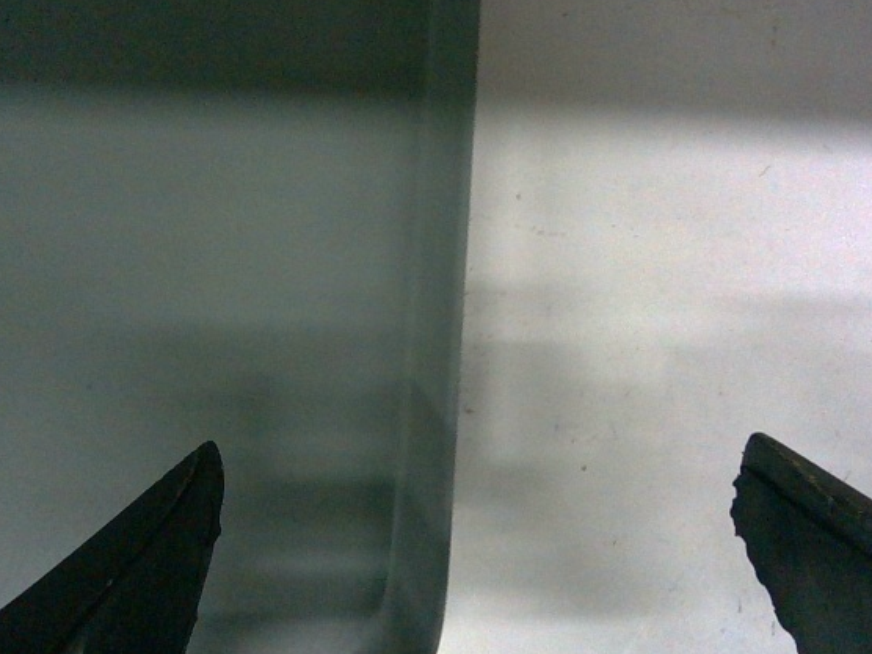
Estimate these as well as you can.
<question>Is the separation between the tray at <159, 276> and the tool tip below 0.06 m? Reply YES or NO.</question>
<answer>NO.</answer>
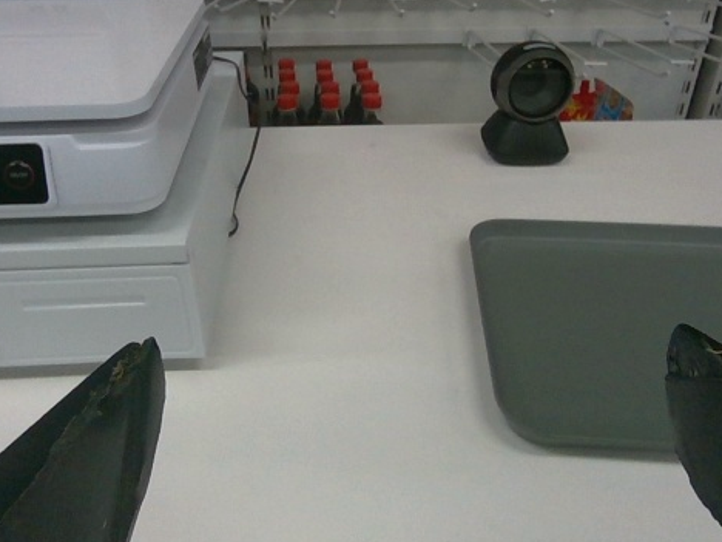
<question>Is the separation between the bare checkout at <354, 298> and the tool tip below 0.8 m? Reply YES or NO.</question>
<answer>YES.</answer>
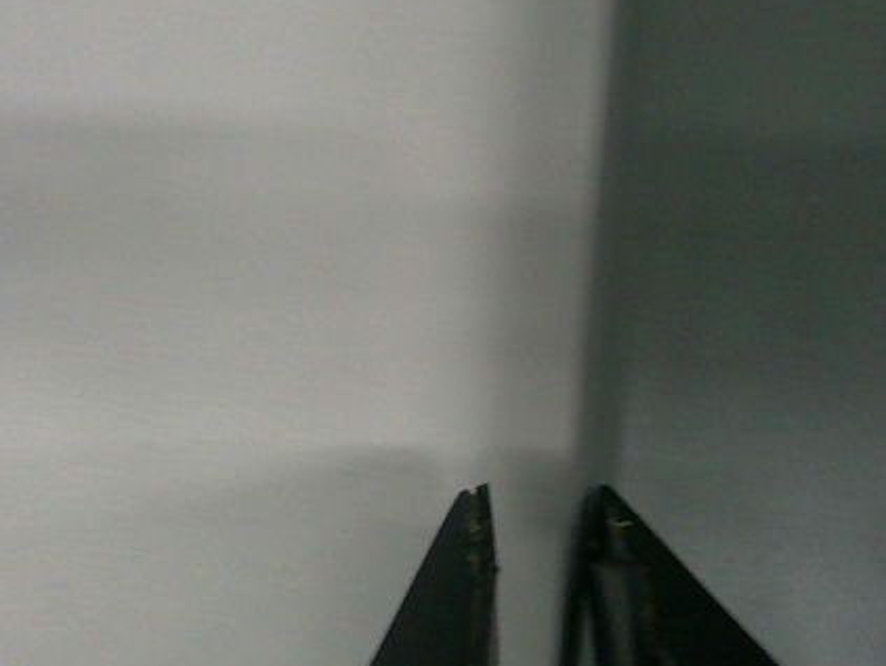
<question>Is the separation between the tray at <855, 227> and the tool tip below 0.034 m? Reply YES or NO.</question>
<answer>NO.</answer>
